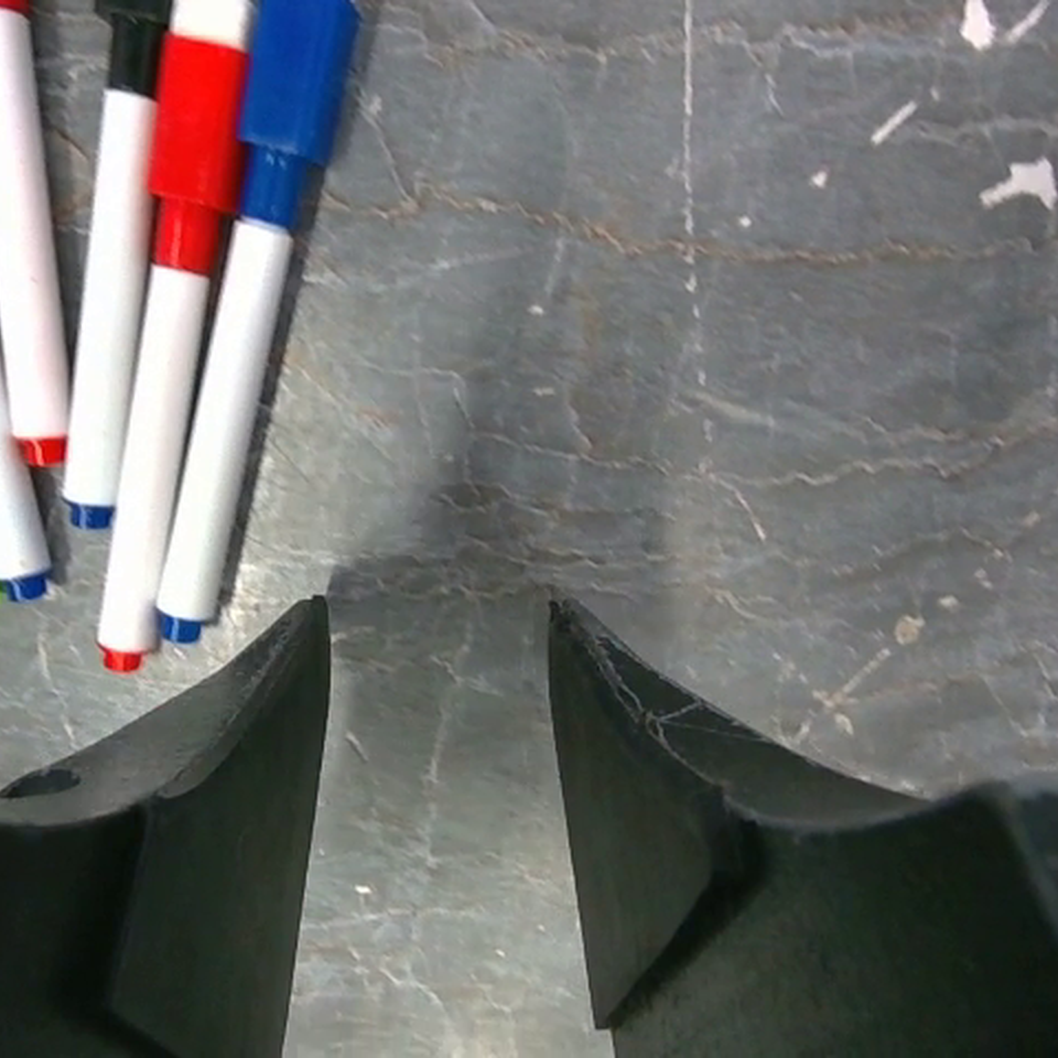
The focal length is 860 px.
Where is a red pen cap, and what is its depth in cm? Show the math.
Location: (195, 166)
Edge pixels: (186, 269), (208, 43)
Span in the image = sqrt((208 - 186)^2 + (269 - 43)^2) = 227 px
Actual span: about 3.3 cm
Distance from the camera = focal length * actual span / span in the image = 860 * 3.3 / 227 = 12.5 cm
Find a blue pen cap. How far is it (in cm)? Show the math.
Location: (303, 38)
Edge pixels: (246, 99), (338, 118)
Span in the image = sqrt((338 - 246)^2 + (118 - 99)^2) = 94 px
Actual span: about 1.4 cm
Distance from the camera = focal length * actual span / span in the image = 860 * 1.4 / 94 = 12.8 cm
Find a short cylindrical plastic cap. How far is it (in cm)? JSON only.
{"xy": [87, 516], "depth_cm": 14.9}
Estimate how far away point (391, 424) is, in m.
0.149
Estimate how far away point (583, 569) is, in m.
0.150
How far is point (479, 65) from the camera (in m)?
0.136
